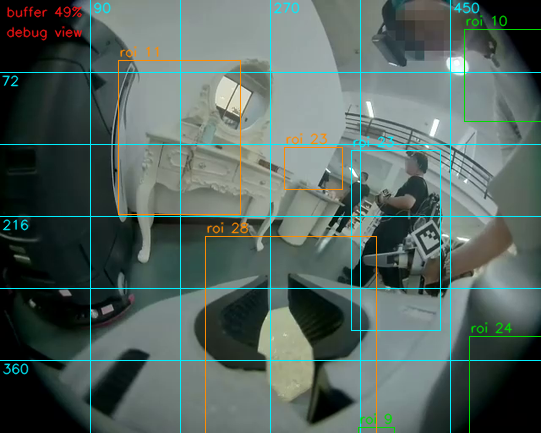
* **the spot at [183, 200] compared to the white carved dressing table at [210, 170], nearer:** the white carved dressing table at [210, 170]
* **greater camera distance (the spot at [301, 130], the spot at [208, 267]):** the spot at [301, 130]
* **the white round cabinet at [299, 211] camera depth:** 149.6 centimeters
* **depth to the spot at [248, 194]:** 85.2 centimeters
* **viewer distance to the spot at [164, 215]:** 91.7 centimeters
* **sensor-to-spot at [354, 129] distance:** 321.1 centimeters
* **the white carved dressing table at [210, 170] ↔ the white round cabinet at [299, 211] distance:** 110.7 centimeters
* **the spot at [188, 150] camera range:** 48.0 centimeters
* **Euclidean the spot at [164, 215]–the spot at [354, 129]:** 504.6 centimeters
